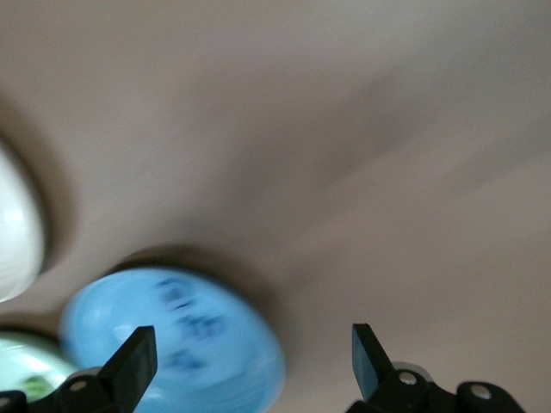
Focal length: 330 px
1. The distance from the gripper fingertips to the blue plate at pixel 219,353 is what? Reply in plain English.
Looks like 0.17 metres.
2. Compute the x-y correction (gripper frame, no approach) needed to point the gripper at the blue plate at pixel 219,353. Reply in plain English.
The gripper should go 0.04 metres to the left and 0.09 metres down.
